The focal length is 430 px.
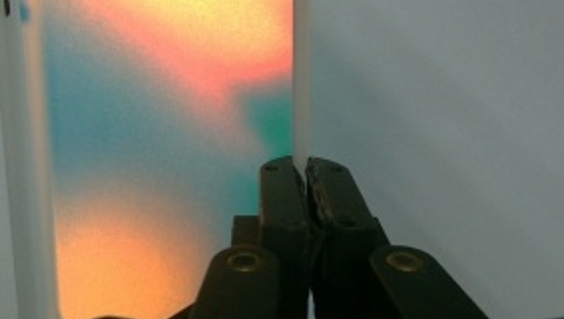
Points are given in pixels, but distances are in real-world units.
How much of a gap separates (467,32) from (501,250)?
0.098 meters

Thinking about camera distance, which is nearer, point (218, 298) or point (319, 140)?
point (218, 298)

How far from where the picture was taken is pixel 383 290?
6.6 cm

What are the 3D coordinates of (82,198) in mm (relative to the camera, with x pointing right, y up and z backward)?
(-63, -12, -134)

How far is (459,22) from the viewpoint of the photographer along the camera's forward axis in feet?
0.670

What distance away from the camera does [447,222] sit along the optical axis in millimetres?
181

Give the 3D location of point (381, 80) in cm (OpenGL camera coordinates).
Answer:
(4.4, 3.5, -19.5)

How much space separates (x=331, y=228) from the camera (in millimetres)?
77

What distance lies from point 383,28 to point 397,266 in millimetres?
155

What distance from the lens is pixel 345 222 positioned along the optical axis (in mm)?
77

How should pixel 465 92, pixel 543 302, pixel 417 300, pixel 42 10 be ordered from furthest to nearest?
pixel 465 92 > pixel 543 302 > pixel 42 10 > pixel 417 300

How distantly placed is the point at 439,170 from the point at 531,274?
0.054 metres

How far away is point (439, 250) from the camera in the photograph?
0.583 ft

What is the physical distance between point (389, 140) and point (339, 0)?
70 mm

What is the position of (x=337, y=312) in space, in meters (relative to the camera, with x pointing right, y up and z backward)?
(0.010, -0.027, -0.078)

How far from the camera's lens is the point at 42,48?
12.9 cm

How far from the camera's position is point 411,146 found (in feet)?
0.617

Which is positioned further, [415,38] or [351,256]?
[415,38]

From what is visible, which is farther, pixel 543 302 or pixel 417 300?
pixel 543 302

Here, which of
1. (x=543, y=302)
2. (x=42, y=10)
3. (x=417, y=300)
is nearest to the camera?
(x=417, y=300)

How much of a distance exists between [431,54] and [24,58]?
163 mm

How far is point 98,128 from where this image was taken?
13.1 centimetres

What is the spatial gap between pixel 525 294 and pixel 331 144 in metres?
0.097
